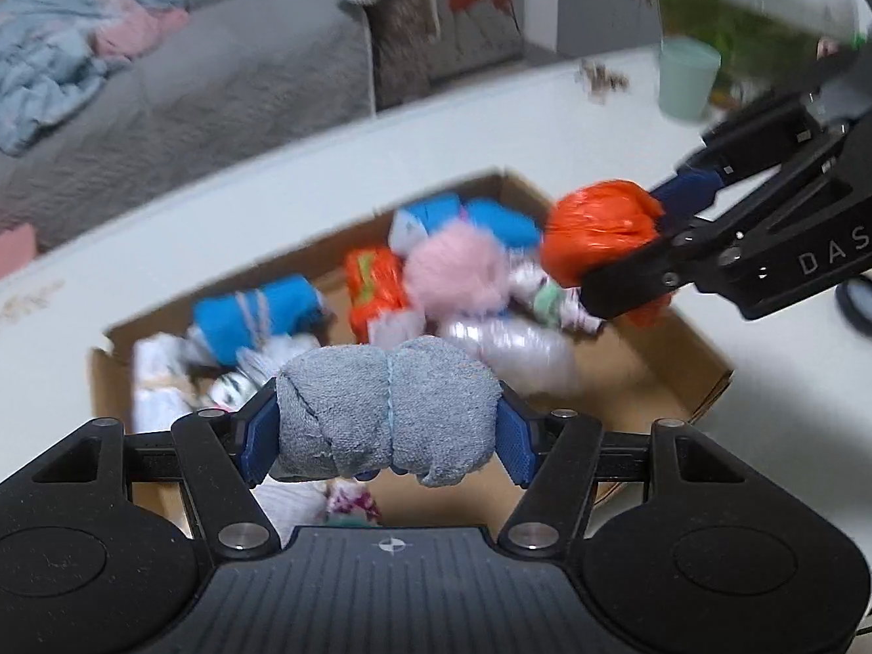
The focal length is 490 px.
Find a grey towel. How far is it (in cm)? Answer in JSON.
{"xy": [358, 409], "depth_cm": 12.6}
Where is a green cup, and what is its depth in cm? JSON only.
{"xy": [689, 65], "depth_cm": 39.8}
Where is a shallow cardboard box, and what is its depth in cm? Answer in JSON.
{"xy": [642, 377], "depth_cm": 26.4}
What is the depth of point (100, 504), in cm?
6.4
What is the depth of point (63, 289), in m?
0.369
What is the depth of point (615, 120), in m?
0.444
